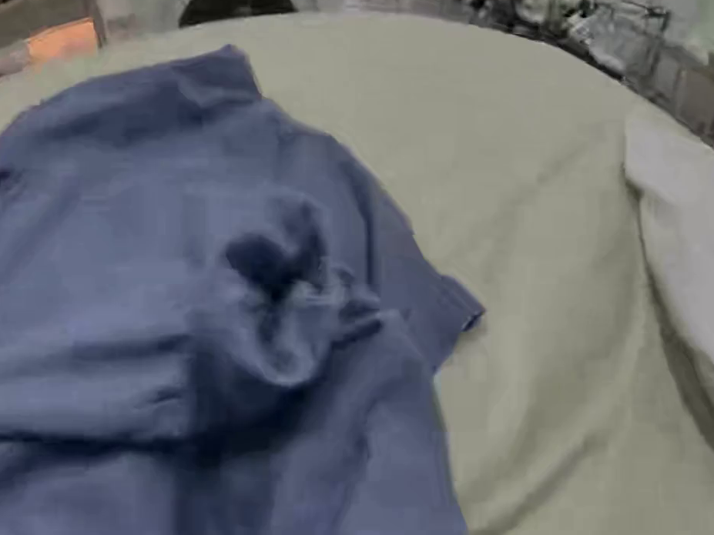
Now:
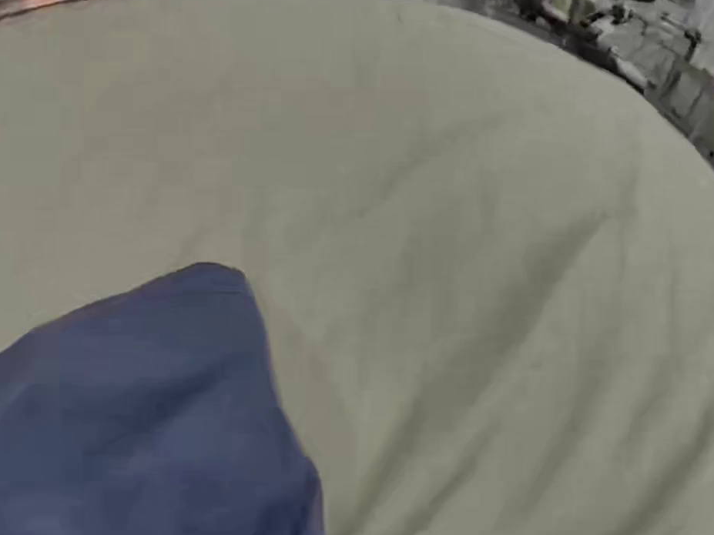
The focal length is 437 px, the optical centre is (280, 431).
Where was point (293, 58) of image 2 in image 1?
[272, 54]
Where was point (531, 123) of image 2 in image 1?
[436, 65]
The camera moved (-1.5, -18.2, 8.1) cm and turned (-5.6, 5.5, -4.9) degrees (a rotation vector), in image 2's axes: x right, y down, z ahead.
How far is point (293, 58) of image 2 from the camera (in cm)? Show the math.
Match in image 1: (272, 54)
Lens distortion: too large to triangulate
Depth ≈ 23.7 cm
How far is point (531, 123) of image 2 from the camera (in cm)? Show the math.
Match in image 1: (436, 65)
Lens distortion: too large to triangulate
Depth ≈ 23.3 cm
